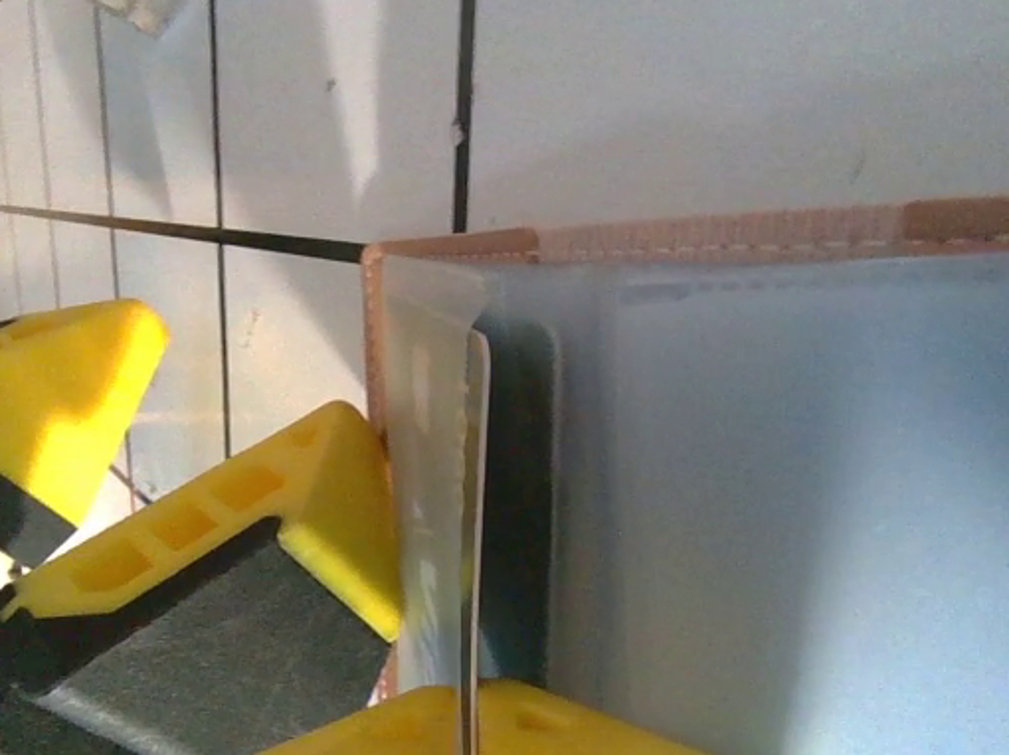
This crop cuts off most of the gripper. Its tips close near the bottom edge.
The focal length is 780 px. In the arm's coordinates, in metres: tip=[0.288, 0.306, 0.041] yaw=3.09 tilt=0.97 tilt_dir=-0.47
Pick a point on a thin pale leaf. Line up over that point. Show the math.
Thin pale leaf: pixel (444, 467)
Going straight down, the gripper lands at: (553, 688)
Error right in the picture ≈ -0.018 m
Error up in the picture ≈ 0.028 m
Picture right, in the arm's axes = (cos(yaw), sin(yaw)) = (cos(3.09), sin(3.09)) = (-0.999, 0.052)
Picture up, in the arm's axes = (-sin(yaw), cos(yaw)) = (-0.052, -0.999)
Move = error right × picture right + error up × picture up = -0.018 × (-0.999, 0.052) + 0.028 × (-0.052, -0.999) = (0.017, -0.029) m
New position = tip + move = (0.288, 0.306) + (0.017, -0.029) = (0.305, 0.277) m
Length of the move = √(0.017² + (-0.029)²) = 0.034 m
Lined up to begin with (within 0.02 m)? 0.034 ≥ 0.02, so no
